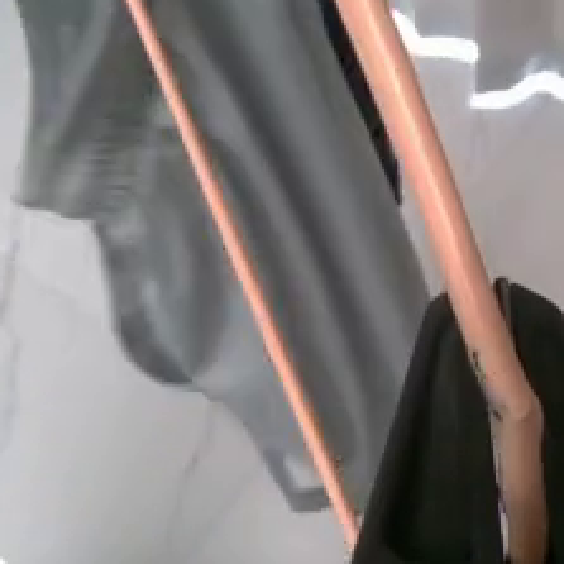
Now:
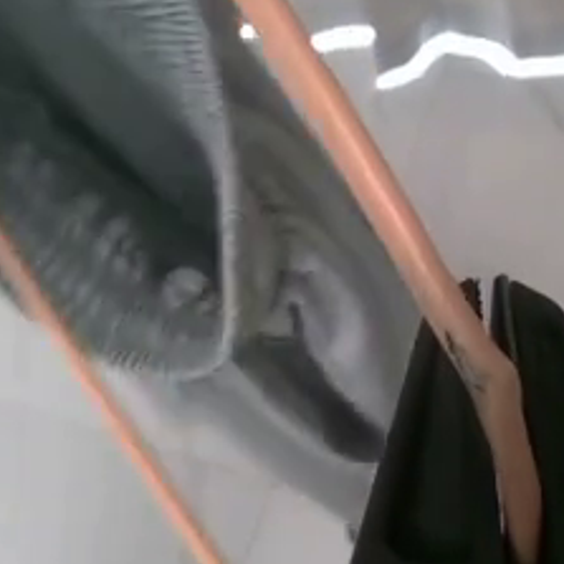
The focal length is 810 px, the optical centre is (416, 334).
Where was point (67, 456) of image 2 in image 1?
[102, 359]
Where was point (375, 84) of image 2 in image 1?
[470, 101]
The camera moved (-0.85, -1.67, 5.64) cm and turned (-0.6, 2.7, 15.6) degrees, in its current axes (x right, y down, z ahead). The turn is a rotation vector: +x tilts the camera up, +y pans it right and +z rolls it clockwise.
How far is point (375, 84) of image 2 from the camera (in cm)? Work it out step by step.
Same point in image 1: (470, 101)
Lens distortion: small
Without the rotation = (470, 101) rotated by (0.6, -2.7, -15.6) degrees = (366, 91)
Parallax in x = 366 − 375 = -9 px, too small to triangulate
Depth ≈ 149.7 cm
